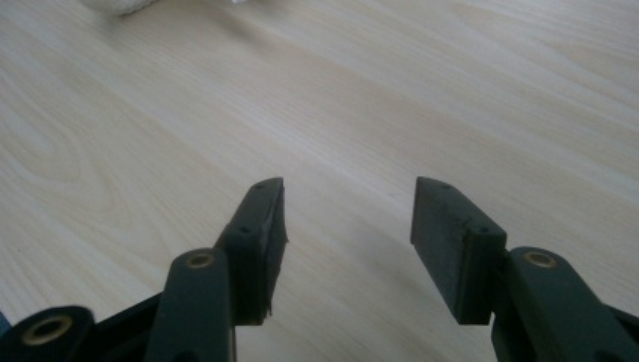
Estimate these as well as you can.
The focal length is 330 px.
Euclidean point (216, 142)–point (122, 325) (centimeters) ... 12
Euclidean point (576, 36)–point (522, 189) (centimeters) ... 9
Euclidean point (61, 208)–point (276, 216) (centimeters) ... 15
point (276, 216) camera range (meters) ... 0.09
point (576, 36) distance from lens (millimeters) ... 159
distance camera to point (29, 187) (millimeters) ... 181
